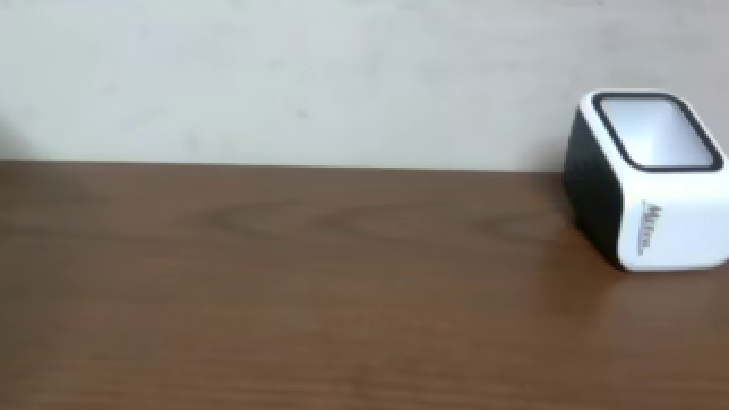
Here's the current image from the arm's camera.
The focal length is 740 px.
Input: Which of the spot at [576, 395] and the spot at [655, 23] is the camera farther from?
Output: The spot at [655, 23].
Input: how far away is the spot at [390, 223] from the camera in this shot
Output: ~545 millimetres.
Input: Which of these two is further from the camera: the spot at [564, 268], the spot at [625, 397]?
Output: The spot at [564, 268].
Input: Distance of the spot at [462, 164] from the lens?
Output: ~643 millimetres.
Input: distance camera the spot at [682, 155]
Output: ~511 millimetres.
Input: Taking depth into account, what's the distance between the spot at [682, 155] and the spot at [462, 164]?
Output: ~184 millimetres.
